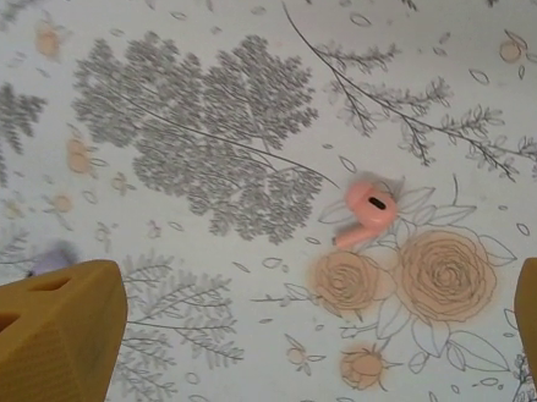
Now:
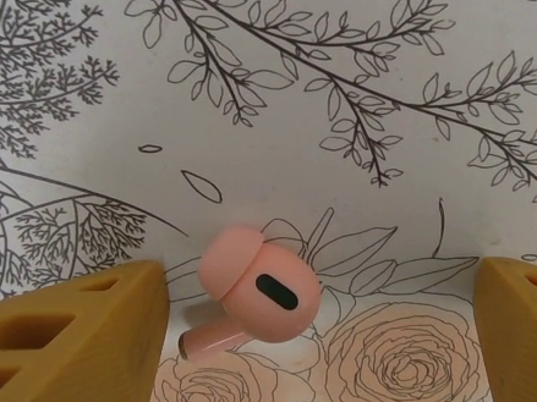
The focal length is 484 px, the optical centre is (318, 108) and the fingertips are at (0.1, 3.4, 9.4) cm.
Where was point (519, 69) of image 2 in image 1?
[483, 112]
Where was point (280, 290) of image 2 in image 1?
[378, 202]
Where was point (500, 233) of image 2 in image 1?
[486, 194]
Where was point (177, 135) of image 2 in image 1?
[339, 140]
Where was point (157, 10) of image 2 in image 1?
[335, 89]
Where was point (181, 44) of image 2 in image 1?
[343, 103]
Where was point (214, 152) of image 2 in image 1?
[353, 148]
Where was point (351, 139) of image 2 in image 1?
[412, 143]
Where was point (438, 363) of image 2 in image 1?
[462, 271]
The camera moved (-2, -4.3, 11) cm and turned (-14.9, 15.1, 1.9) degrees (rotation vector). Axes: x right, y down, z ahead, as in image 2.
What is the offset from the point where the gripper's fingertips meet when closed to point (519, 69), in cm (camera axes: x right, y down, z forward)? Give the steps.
Same point in image 1: (483, 112)
Lens distortion: small
Without the rotation = (483, 112) rotated by (14.9, -15.1, -1.9) degrees = (350, -17)
Shift in x = 350 - 519 = -169 px
Pixels from centre = 350 - 318 = 32 px
Depth = (focal length * move right - pixels from centre * move ahead) / shift = (484 * (-2) - 32 * 11) / (-169) = (-968 - 352) / (-169) = -1320 / (-169) = 7.8 cm
Right of the camera = (x - centre x) * depth / focal length = (519 - 318) * 7.8 / 484 = 3.2 cm
Down from the camera = (y - centre y) * depth / focal length = (69 - 108) * 7.8 / 484 = -0.6 cm
From the fingertips = (right, down, depth) - fingertips = (3.2, -0.6, 7.8) - (0.1, 3.4, 9.4) = (3.1, -4.0, -1.6) cm
Between the fingers? no
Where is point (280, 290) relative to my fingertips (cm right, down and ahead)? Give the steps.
Same point in image 1: (378, 202)
Lens distortion: small
Without the rotation = (378, 202) rotated by (14.9, -15.1, -1.9) degrees = (250, 74)
Shift in y = 74 - 290 = -216 px
Pixels from centre = 74 - 108 = -34 px
Depth = (focal length * move down - pixels from centre * move ahead) / shift = (484 * (-4.3) - (-34) * 11) / (-216) = (-2081.2 - (-374)) / (-216) = -1707.2 / (-216) = 7.9 cm
Right of the camera = (x - centre x) * depth / focal length = (280 - 318) * 7.9 / 484 = -0.6 cm
Down from the camera = (y - centre y) * depth / focal length = (290 - 108) * 7.9 / 484 = 3.0 cm
From the fingertips = (right, down, depth) - fingertips = (-0.6, 3.0, 7.9) - (0.1, 3.4, 9.4) = (-0.7, -0.4, -1.5) cm
Between the fingers? maybe
